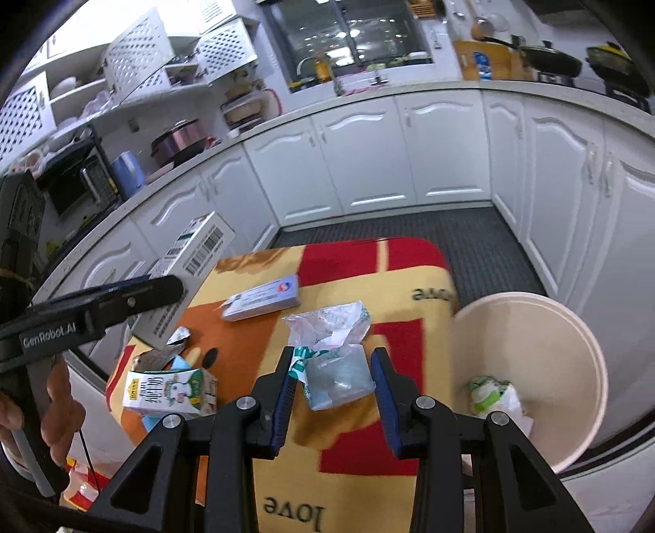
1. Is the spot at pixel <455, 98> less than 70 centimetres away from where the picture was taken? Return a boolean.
False
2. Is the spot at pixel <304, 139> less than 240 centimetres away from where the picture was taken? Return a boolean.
True
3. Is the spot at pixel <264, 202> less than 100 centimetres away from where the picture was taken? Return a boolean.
False
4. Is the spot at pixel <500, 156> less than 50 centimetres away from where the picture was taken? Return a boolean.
False
